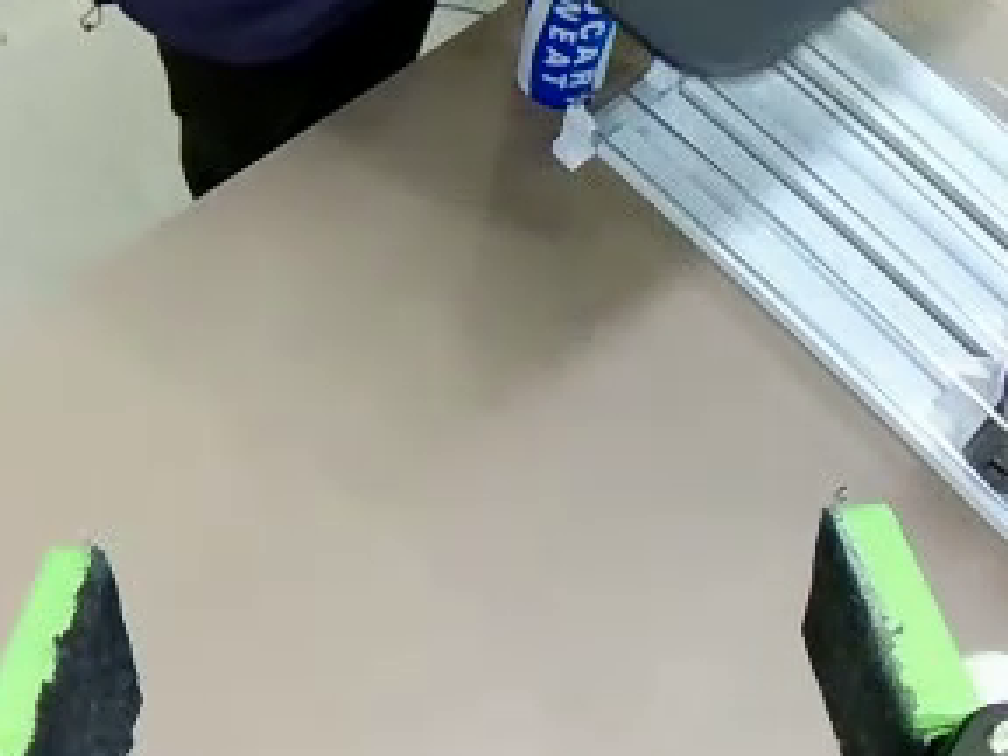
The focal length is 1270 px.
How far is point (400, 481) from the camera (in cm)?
60.9
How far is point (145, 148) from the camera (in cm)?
178.5
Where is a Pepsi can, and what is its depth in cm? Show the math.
Pixel: (547, 50)
Endpoints: (527, 31), (610, 42)
Apparent span = sqrt((610 - 527)^2 + (42 - 31)^2) = 84 px
Real span ≈ 4.6 cm
Distance from the camera = focal length * real span / apparent span = 1270 * 4.6 / 84 = 69.5 cm
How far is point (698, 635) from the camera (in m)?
0.56
